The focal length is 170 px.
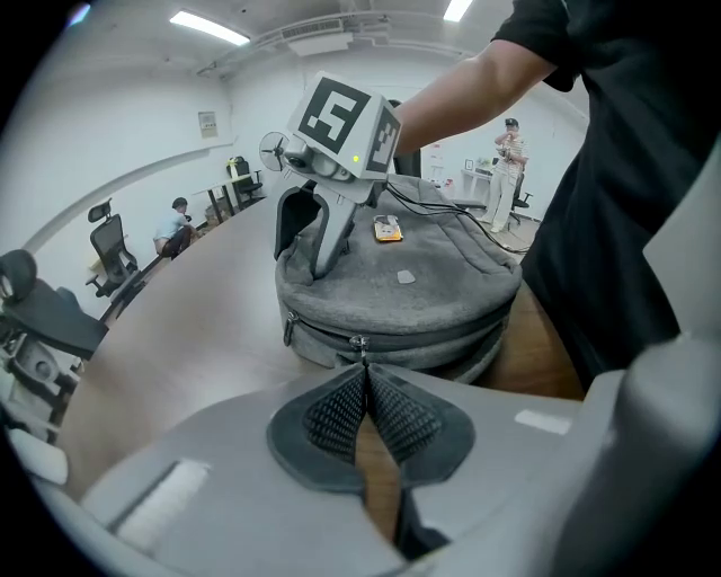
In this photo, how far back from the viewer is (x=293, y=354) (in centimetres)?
16.5

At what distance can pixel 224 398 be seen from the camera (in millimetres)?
122

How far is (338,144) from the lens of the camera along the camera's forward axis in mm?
108

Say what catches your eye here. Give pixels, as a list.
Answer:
- table (203, 328)
- bag (398, 296)

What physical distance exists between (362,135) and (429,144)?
3.447 meters

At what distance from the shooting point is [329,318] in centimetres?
12.8

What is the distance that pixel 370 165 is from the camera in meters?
0.119

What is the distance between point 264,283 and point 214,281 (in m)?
0.110

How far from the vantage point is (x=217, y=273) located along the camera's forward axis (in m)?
0.267

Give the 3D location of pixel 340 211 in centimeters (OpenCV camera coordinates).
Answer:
(-2.2, -7.2, 16.1)

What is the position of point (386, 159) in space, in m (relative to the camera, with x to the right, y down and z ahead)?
(0.023, -0.116, 0.138)

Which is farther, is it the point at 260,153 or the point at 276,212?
the point at 260,153

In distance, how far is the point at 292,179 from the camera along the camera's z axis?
0.167 metres

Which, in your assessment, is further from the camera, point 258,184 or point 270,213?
point 258,184

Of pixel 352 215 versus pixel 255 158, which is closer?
pixel 352 215

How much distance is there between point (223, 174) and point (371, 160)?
14.182 ft

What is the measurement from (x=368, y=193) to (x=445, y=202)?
27.7cm

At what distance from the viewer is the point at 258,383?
0.139m
